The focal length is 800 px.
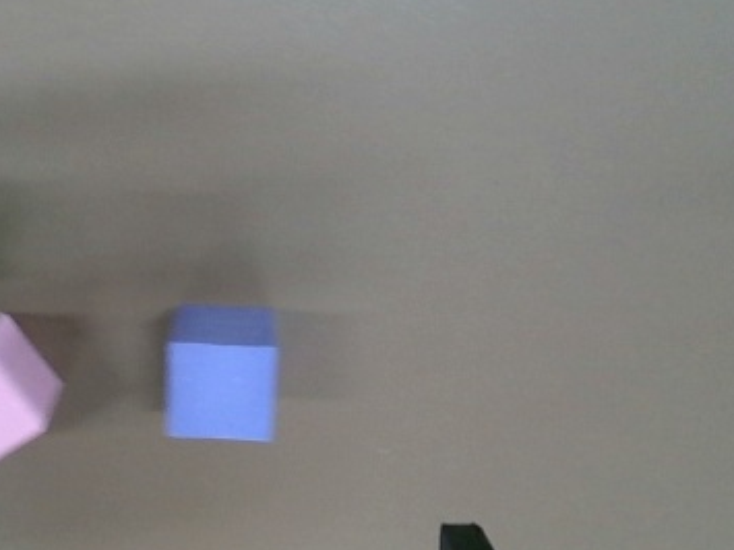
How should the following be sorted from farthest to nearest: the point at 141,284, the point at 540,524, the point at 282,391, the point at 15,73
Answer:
the point at 540,524 → the point at 282,391 → the point at 141,284 → the point at 15,73

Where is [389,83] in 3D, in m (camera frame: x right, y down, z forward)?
(0.012, -0.112, 0.470)

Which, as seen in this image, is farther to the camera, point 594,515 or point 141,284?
point 594,515

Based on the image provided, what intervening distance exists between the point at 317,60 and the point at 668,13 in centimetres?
20.5

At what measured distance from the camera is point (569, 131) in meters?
0.495

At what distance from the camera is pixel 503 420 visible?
1.812ft

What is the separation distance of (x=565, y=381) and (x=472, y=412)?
0.064m

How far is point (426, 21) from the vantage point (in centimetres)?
46.2

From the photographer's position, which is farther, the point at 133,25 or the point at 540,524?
the point at 540,524

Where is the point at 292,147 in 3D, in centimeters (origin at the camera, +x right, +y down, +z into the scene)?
(-4.5, -7.6, 47.2)

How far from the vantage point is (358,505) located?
0.557 m

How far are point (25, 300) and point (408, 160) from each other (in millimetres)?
251

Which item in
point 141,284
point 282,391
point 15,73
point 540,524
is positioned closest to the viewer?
point 15,73

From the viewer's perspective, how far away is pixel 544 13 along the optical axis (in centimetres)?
47.1

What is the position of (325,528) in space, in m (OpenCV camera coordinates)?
(-0.030, 0.175, 0.559)

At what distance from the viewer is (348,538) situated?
0.564 meters

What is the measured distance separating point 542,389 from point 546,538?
117 millimetres

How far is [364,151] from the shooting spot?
48.0cm

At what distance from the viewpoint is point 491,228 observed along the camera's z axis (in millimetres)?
508

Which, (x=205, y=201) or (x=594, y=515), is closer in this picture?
(x=205, y=201)

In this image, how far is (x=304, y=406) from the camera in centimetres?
52.7

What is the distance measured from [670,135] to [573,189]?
65mm

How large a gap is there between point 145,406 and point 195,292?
0.086 metres
